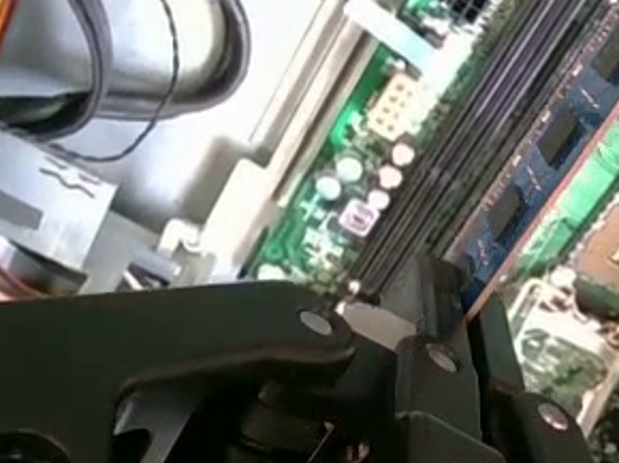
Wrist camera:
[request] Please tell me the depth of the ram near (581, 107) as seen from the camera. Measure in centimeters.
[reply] 14.4 cm
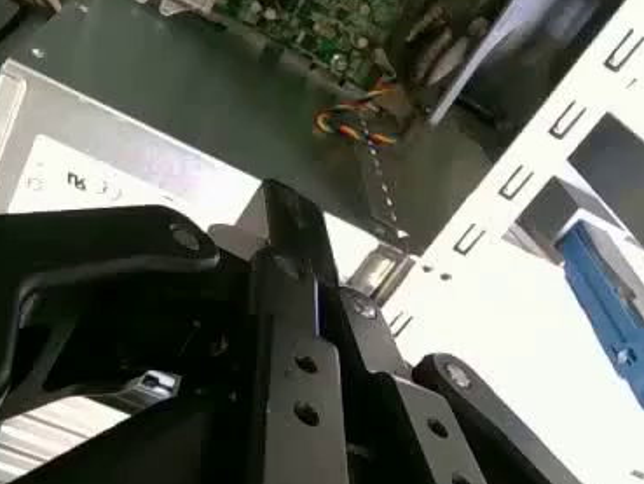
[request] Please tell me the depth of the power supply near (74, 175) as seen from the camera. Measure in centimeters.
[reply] 21.3 cm
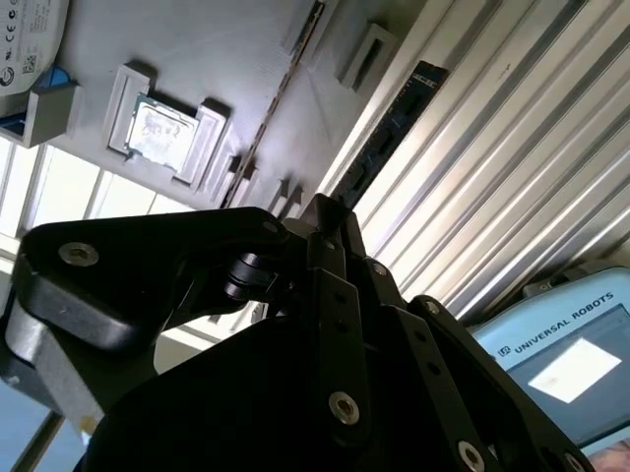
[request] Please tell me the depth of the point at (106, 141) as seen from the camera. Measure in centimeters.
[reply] 23.8 cm
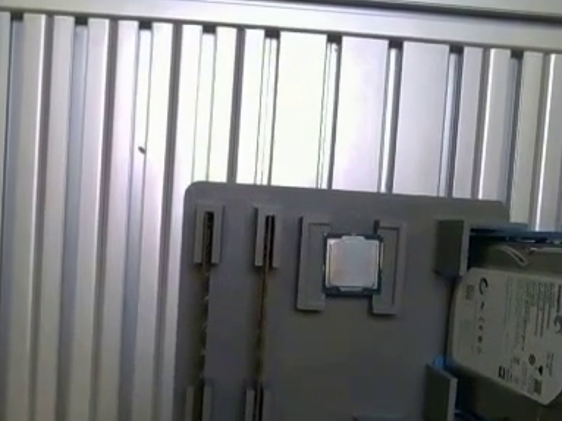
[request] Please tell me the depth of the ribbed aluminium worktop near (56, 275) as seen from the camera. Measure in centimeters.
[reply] 35.3 cm
